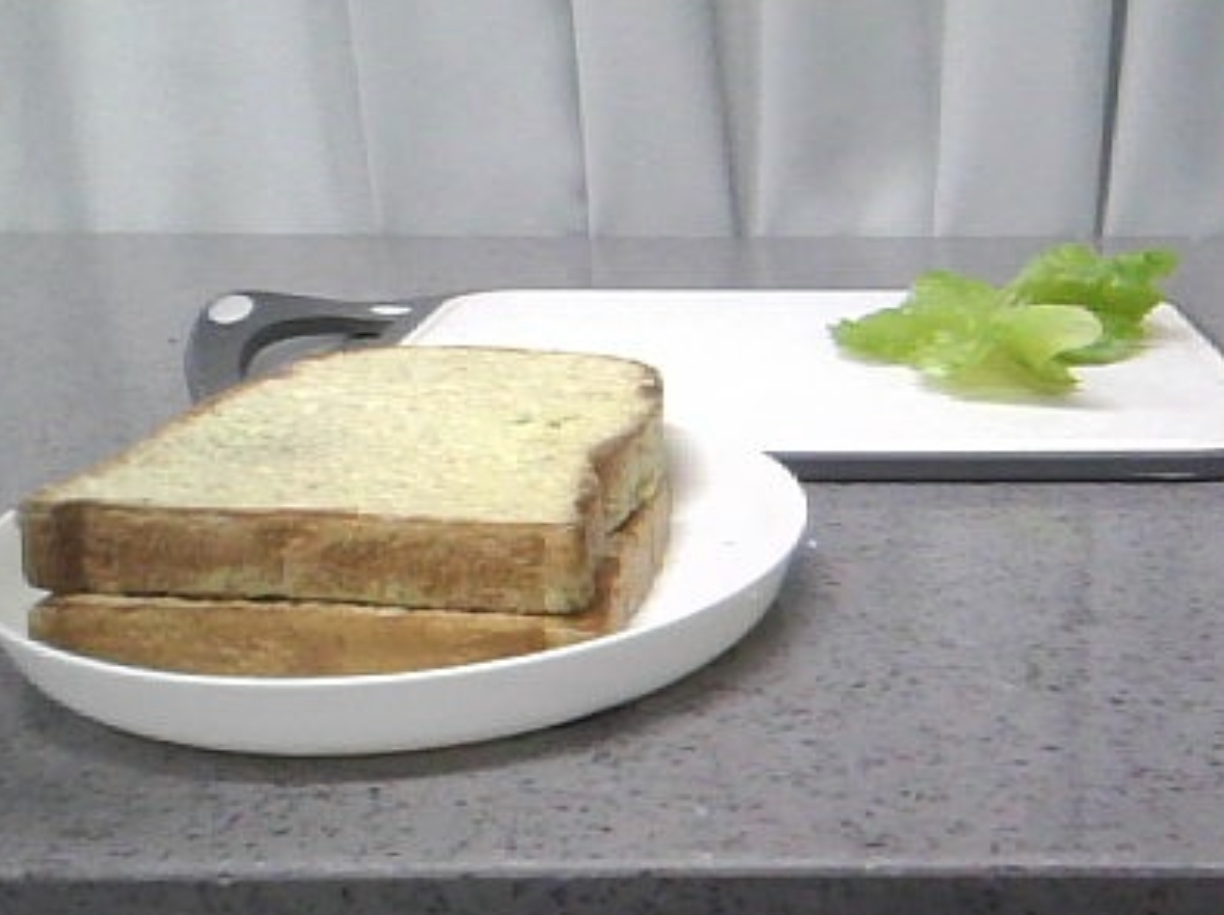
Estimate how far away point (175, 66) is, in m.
0.826
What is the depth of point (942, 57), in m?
0.827
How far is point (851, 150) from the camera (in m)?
0.836
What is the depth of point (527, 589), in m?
0.297
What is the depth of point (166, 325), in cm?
87.6
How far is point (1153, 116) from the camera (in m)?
0.817
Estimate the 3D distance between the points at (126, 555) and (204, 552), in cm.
1.8
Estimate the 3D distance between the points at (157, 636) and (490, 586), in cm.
6.9
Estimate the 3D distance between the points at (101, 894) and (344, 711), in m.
0.050
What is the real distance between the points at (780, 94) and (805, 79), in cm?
1.5
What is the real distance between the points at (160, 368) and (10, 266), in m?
0.092
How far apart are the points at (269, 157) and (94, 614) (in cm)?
62.8
